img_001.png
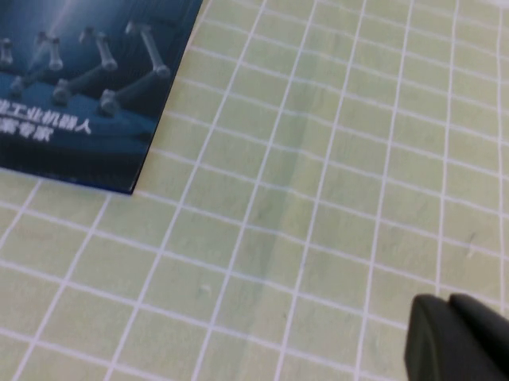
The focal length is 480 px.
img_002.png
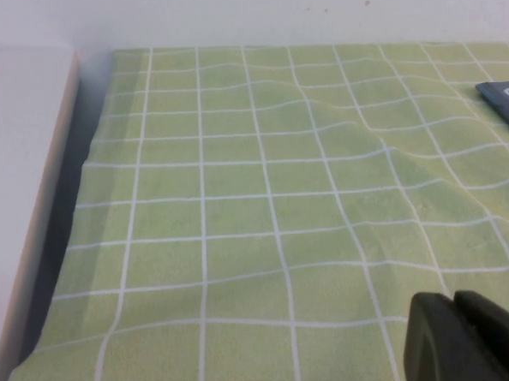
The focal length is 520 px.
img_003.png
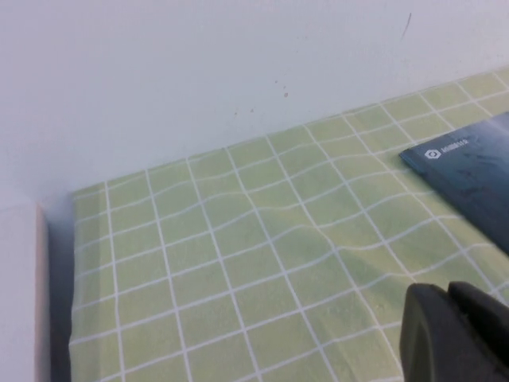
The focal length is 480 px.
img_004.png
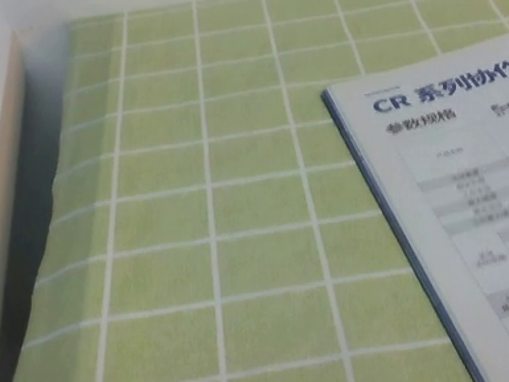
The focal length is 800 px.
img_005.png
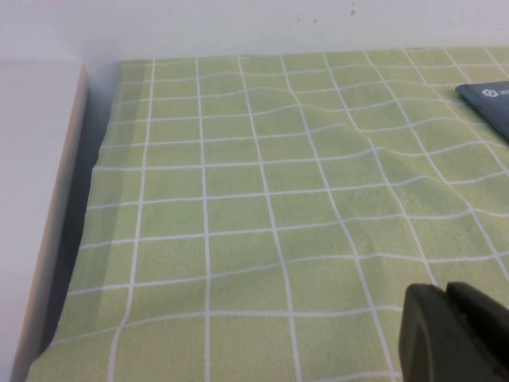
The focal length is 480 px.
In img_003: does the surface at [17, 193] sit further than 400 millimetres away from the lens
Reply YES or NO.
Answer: YES
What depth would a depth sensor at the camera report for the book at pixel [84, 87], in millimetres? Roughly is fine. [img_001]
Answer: 387 millimetres
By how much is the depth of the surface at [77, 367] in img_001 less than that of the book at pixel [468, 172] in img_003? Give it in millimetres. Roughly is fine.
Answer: 204 millimetres
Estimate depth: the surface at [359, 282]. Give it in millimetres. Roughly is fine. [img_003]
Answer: 413 millimetres
